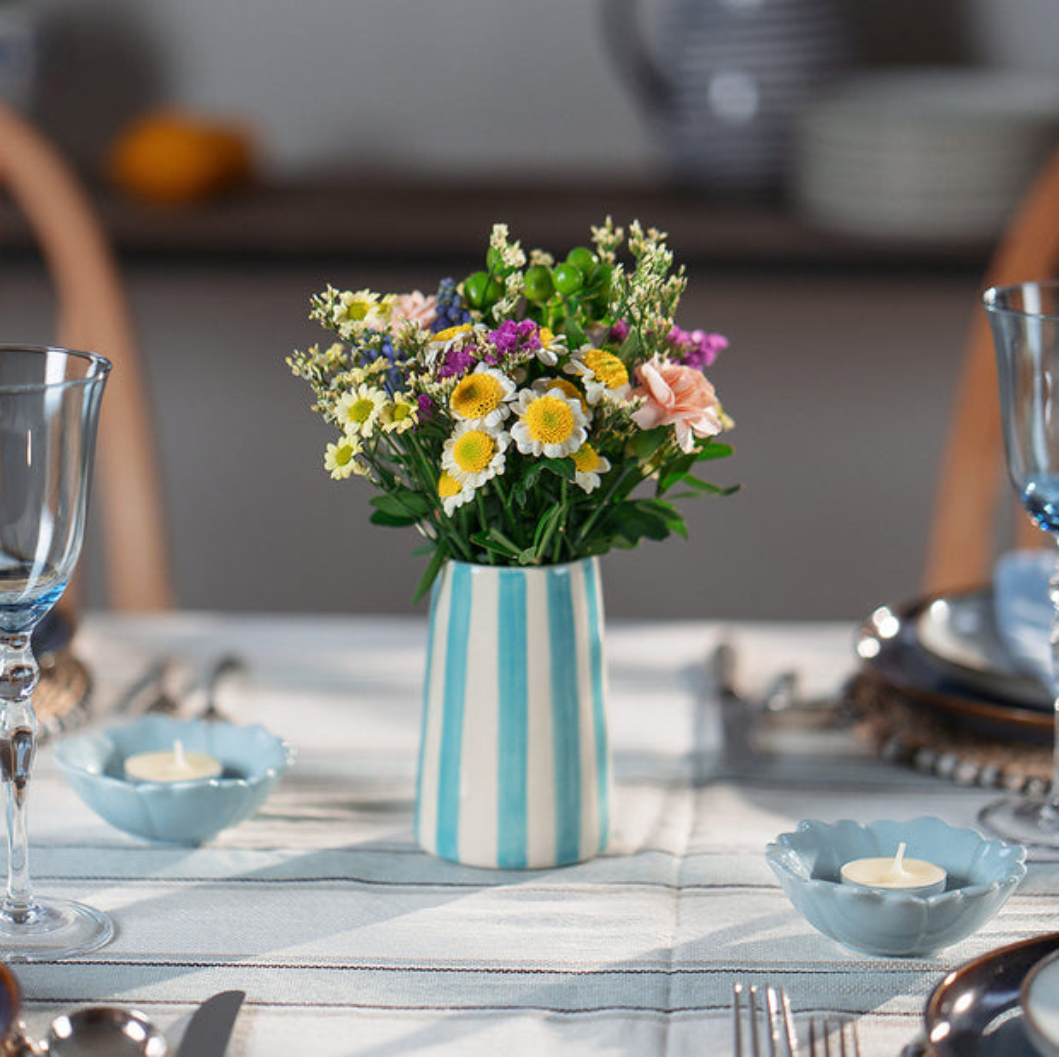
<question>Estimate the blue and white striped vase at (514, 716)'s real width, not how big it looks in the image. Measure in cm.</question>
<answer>7.4 cm</answer>
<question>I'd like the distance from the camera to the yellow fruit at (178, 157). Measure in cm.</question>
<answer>181.4 cm</answer>
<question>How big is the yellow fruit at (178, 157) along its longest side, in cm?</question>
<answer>11.1 cm</answer>
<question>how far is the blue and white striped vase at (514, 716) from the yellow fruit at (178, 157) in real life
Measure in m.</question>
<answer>0.947 m</answer>
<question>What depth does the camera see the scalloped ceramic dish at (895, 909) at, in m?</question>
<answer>0.888 m</answer>
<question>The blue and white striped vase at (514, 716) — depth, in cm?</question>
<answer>97.9 cm</answer>
